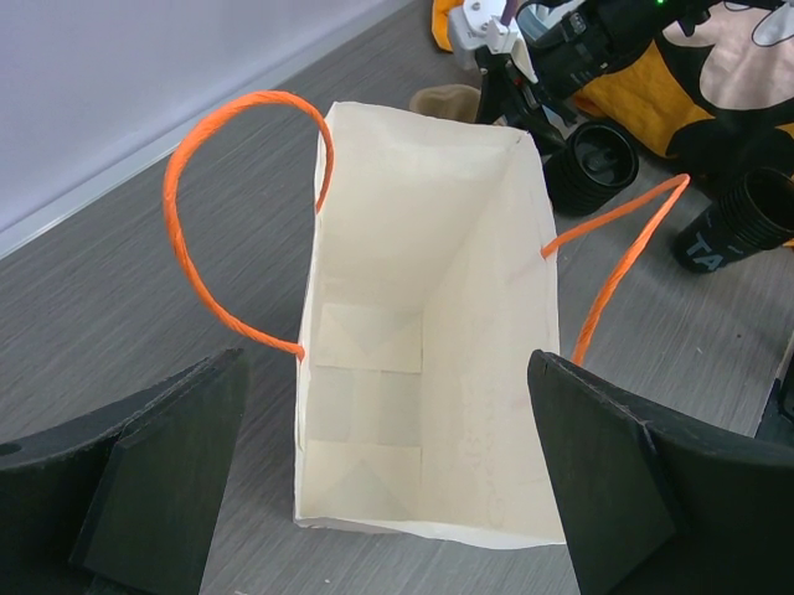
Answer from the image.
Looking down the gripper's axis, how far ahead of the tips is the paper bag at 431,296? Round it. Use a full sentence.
Counting only the direction the gripper points, the paper bag at 431,296 is ahead of the jaw tips by 23 cm.

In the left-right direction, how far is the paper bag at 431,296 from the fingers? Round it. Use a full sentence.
Seen from the wrist camera, the paper bag at 431,296 is offset from the fingertips by 4 cm to the right.

